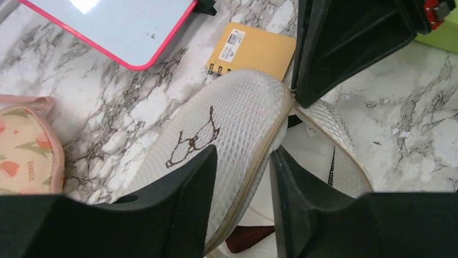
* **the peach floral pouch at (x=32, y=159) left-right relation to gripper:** left
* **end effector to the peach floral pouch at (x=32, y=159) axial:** 8.0cm
